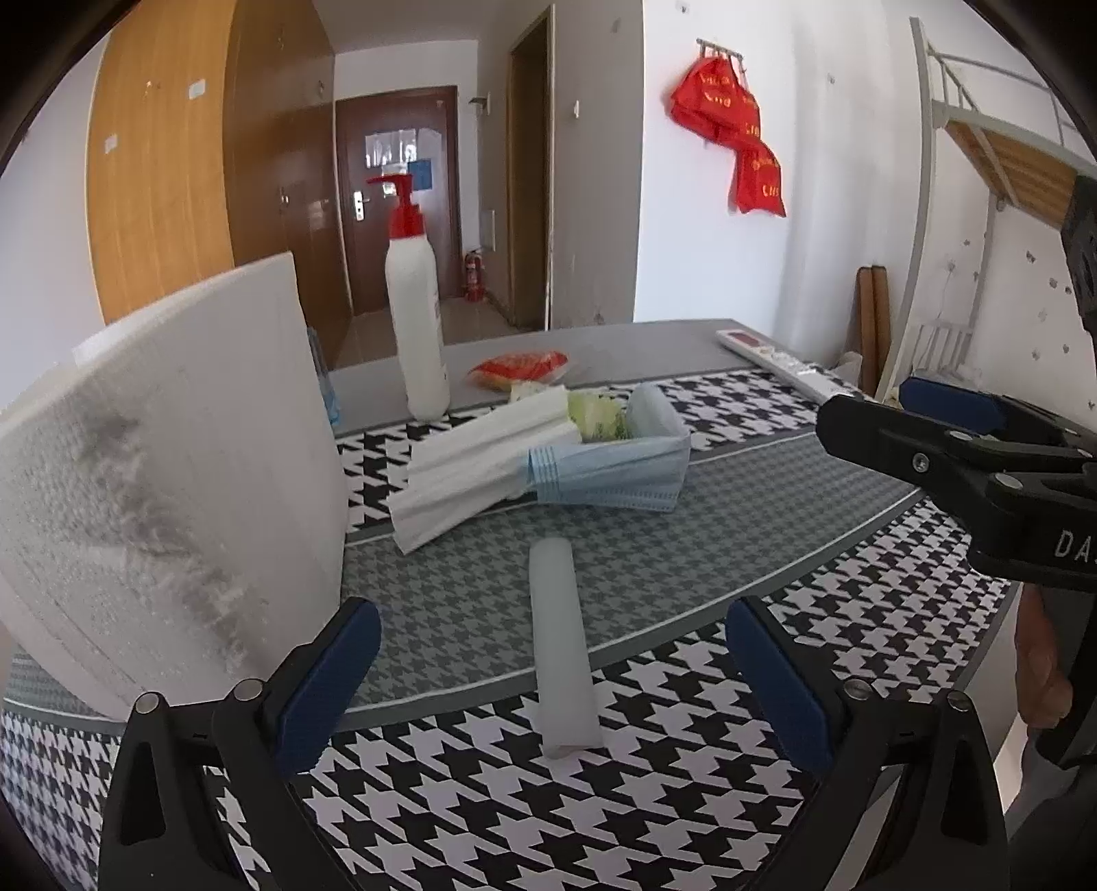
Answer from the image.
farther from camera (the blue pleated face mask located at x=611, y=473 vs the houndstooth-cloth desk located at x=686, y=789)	blue pleated face mask
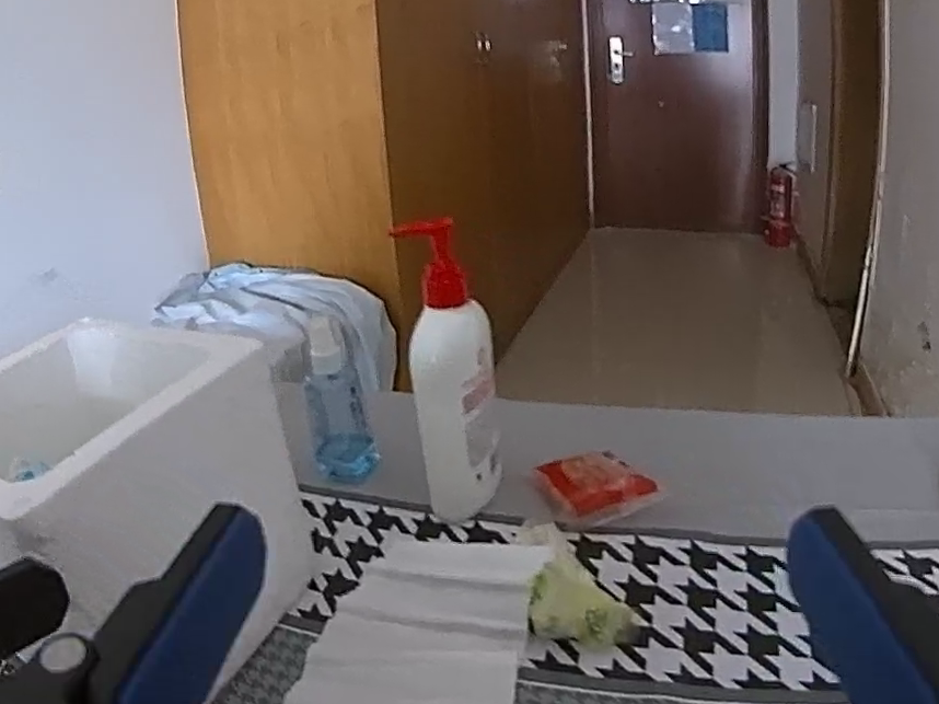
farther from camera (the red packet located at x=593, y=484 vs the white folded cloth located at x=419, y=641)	red packet
